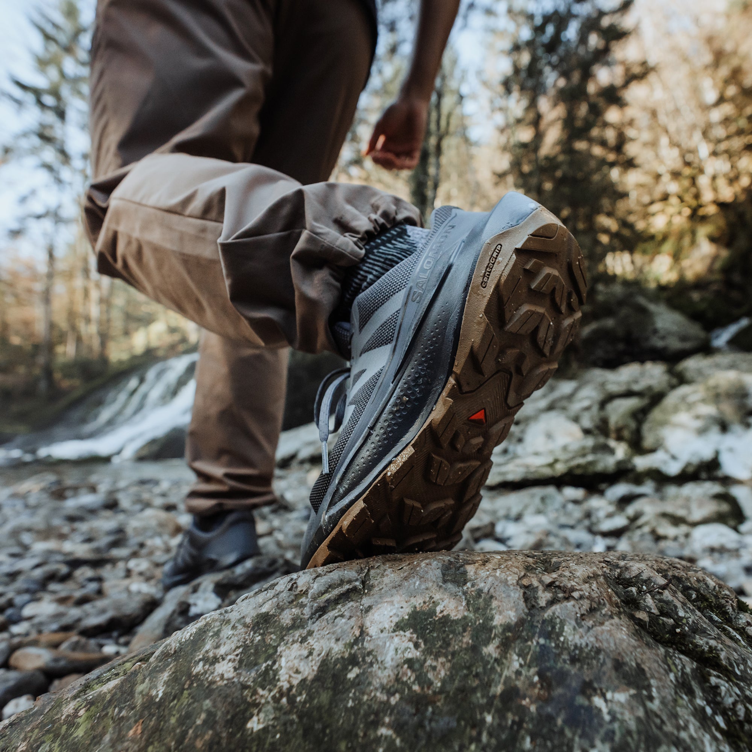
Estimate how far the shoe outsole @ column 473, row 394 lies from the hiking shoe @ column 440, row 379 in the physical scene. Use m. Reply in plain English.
It comes to 0.023 metres.
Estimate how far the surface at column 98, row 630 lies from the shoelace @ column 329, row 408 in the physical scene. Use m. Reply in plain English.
It comes to 0.315 metres.
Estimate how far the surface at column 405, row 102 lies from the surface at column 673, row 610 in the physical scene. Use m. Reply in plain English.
It comes to 0.524 metres.
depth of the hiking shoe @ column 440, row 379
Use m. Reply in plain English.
0.397 metres or so.
